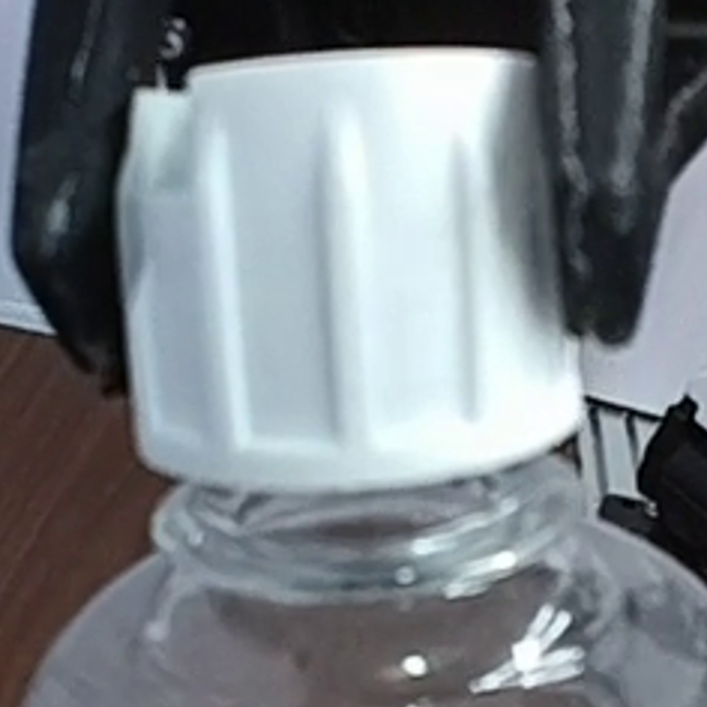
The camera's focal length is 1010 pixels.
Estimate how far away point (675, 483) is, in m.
0.51
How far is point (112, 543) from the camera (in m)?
0.55
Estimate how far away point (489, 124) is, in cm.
6.1
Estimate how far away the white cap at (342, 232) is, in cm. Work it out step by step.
Physical size ≈ 2.7 cm
Edges: (326, 54), (366, 489)
Apparent size = sqrt((366 - 326)^2 + (489 - 54)^2) = 437 px
Depth = focal length * physical size / apparent size = 1010 * 2.7 / 437 = 6.2 cm
